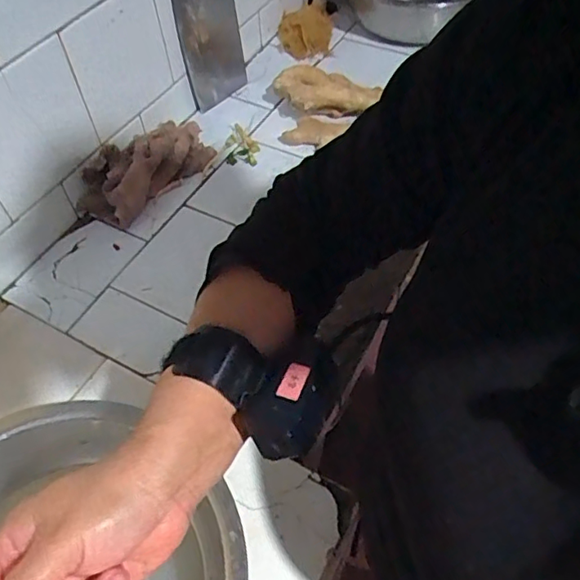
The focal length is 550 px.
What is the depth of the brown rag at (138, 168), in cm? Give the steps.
Opposite edges: (78, 212), (195, 122)
True span: about 19.4 cm
Span in pixels = sqrt((195 - 78)^2 + (212 - 122)^2) = 148 px
Distance = focal length * true span / span in pixels = 550 * 19.4 / 148 = 72.1 cm
